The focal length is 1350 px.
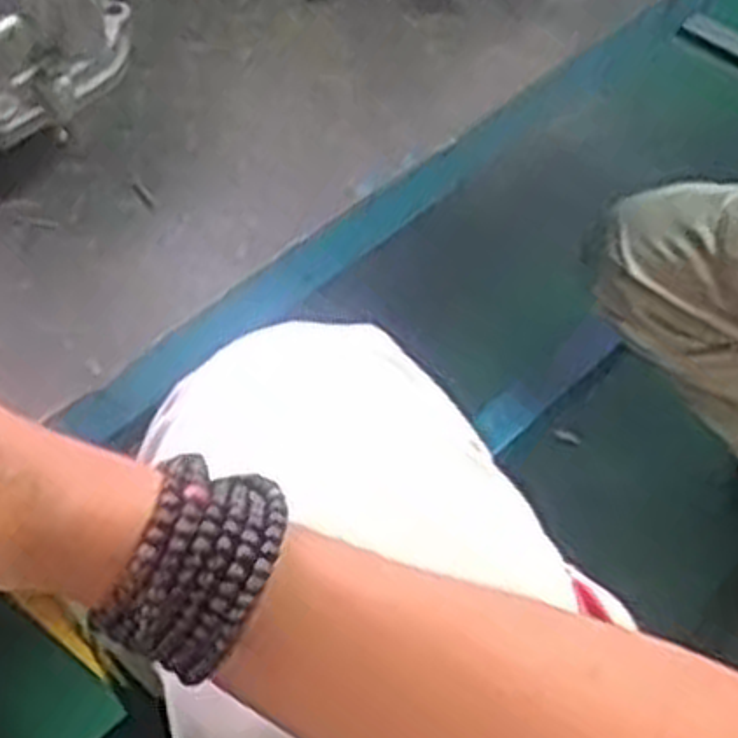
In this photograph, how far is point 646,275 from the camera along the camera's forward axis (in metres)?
1.110

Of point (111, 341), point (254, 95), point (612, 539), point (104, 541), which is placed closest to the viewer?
point (104, 541)

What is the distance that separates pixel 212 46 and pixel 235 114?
63mm

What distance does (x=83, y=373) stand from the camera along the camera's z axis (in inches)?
23.37

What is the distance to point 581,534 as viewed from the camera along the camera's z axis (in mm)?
1508

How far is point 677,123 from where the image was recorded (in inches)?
64.47

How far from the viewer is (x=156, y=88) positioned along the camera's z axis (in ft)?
2.392

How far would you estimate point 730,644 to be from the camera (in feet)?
4.874

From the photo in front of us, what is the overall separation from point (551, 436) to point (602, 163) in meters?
0.389

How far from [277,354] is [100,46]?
0.216m

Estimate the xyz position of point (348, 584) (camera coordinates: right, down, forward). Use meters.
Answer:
(-0.006, 0.063, 0.390)

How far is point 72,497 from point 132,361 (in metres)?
0.240

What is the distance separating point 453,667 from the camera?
0.388 m

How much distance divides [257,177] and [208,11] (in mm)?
146

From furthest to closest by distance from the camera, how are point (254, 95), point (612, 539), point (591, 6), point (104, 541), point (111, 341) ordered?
point (612, 539) > point (591, 6) > point (254, 95) > point (111, 341) > point (104, 541)

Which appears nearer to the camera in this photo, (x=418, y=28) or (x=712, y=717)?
(x=712, y=717)

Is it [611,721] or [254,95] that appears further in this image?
[254,95]

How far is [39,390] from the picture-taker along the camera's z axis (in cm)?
58.5

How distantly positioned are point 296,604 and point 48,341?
0.856 feet

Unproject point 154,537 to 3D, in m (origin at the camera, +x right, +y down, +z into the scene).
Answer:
(-0.059, 0.046, 0.365)

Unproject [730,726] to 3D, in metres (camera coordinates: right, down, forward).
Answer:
(0.105, 0.104, 0.397)

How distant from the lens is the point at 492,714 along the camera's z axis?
0.388 meters

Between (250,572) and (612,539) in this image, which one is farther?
(612,539)
